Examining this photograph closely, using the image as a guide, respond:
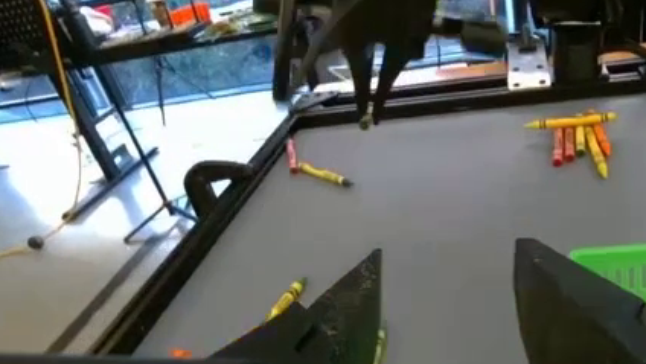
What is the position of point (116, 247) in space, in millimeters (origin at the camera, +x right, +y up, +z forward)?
(-891, -287, 2301)

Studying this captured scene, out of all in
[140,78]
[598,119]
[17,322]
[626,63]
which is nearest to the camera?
[598,119]

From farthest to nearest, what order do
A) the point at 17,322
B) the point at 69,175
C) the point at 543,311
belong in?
1. the point at 69,175
2. the point at 17,322
3. the point at 543,311

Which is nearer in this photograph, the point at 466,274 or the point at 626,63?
the point at 466,274

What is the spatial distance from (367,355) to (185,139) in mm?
3344

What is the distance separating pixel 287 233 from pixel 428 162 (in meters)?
0.164

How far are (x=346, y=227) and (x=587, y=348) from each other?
0.381 meters

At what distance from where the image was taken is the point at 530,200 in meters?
0.404

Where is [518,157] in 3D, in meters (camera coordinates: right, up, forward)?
(0.194, 0.024, 0.467)

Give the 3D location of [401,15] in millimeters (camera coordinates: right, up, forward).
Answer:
(52, 109, 318)

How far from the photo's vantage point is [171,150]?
3195mm

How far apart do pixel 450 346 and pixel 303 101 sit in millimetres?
475

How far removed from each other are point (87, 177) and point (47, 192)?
8.82 inches

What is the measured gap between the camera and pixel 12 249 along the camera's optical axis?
2.547 meters

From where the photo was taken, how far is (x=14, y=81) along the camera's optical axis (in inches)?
89.18

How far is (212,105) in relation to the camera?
3755 millimetres

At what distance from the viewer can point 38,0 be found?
198.3cm

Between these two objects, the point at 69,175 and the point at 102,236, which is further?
the point at 69,175

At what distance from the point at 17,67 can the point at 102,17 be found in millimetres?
423

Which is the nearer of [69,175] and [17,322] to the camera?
[17,322]

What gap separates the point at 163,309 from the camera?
411 millimetres

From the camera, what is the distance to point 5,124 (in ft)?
13.207

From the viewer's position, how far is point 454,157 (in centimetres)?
49.9
